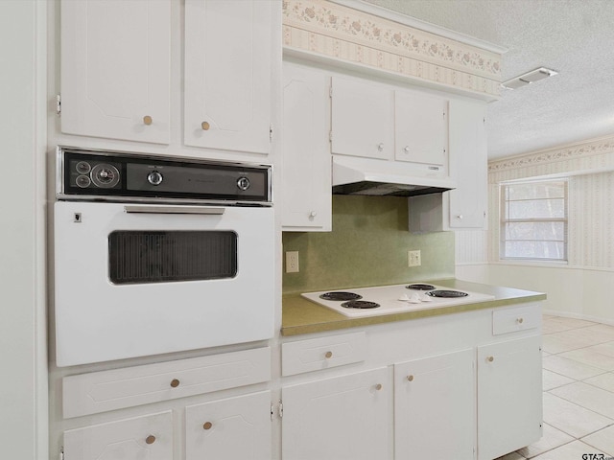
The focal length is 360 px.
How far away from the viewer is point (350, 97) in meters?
2.04

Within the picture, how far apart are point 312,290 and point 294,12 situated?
1.57 metres

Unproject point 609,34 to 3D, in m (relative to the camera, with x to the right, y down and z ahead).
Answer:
(1.91, -1.23, 2.28)

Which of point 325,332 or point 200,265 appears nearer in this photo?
point 200,265

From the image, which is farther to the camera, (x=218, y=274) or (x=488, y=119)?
(x=488, y=119)

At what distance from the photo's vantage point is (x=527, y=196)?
613 centimetres

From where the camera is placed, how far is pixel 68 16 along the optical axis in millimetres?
1107

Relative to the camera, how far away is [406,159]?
2.23m

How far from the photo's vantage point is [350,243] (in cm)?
239

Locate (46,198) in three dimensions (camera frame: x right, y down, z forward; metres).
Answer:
(-0.79, -0.09, 1.09)

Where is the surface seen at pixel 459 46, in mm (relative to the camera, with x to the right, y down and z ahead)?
(1022, -1235, 2422)

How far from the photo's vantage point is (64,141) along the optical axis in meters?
1.11

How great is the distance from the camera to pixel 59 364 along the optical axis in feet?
3.55

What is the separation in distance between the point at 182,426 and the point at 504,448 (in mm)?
1811

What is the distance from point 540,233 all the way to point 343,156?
539cm

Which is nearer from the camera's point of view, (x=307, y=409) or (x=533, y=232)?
(x=307, y=409)

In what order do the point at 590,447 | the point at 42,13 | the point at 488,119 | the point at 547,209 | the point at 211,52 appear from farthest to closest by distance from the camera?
the point at 547,209 > the point at 488,119 > the point at 590,447 > the point at 211,52 > the point at 42,13

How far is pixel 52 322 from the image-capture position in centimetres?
110

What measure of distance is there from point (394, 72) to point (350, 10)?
43 centimetres

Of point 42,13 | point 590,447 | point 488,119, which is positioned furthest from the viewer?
point 488,119

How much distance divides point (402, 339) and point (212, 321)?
0.93 m

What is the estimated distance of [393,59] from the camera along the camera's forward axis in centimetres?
218

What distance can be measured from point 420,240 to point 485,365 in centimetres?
98
